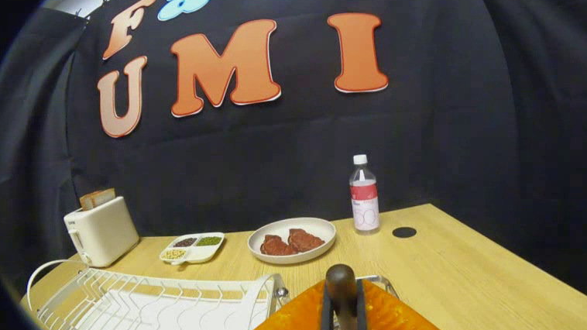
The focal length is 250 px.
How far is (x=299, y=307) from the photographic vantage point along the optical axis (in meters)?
0.107

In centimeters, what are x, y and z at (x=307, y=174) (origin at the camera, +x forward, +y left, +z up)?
(67.4, -3.5, -2.9)

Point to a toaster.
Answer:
(101, 231)

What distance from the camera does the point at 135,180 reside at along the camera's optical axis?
2.409 feet

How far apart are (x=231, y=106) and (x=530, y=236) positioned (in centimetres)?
108.3

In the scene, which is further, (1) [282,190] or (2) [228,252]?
(1) [282,190]

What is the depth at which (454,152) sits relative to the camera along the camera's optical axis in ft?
2.075

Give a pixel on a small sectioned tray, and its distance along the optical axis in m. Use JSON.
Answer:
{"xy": [193, 248], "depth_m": 0.524}

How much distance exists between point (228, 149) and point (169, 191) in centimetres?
25.3

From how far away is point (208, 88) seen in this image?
2.225ft

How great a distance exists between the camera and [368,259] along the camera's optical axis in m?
0.390

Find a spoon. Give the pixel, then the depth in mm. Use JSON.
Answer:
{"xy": [342, 307], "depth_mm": 110}

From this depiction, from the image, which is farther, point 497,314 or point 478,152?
point 478,152

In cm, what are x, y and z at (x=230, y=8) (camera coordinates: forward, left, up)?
(65.3, 23.4, 57.6)

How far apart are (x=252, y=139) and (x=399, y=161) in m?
0.409

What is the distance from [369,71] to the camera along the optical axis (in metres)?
0.634

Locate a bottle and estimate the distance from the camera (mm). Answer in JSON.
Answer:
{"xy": [365, 195], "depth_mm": 485}

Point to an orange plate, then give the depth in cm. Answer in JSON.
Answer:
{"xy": [373, 323], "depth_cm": 8.6}

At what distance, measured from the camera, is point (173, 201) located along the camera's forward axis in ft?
2.373

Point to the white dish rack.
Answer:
(149, 323)

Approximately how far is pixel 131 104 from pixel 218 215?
528mm

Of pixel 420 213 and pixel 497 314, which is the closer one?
pixel 497 314

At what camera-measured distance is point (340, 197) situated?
67.1 centimetres
